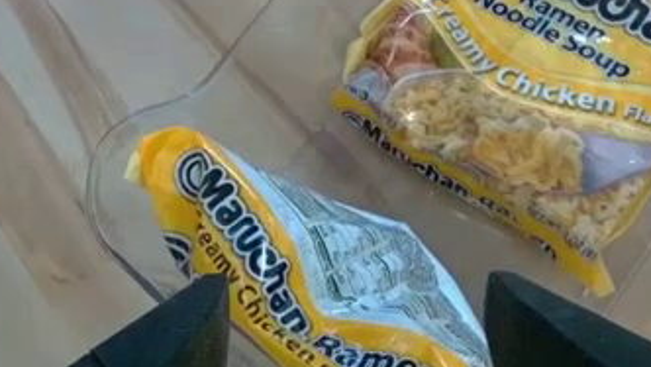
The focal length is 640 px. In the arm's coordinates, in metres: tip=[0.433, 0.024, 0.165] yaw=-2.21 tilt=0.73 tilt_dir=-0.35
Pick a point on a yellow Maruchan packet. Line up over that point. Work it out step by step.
Yellow Maruchan packet: pixel (348, 303)
Going straight down, the gripper lands at: (408, 343)
Error right in the picture ≈ -0.018 m
Error up in the picture ≈ 0.014 m
Picture right, in the arm's axes = (cos(yaw), sin(yaw)) = (cos(-2.21), sin(-2.21)) = (-0.597, -0.803)
Picture up, in the arm's axes = (-sin(yaw), cos(yaw)) = (0.803, -0.597)
Move = error right * picture right + error up * picture up = -0.018 * (-0.597, -0.803) + 0.014 * (0.803, -0.597) = (0.022, 0.006) m
New position = tip + move = (0.433, 0.024) + (0.022, 0.006) = (0.455, 0.030) m
Distance to move = sqrt(0.022^2 + 0.006^2) = 0.023 m
Already lined up (within 0.02 m)? 0.023 >= 0.02, so no
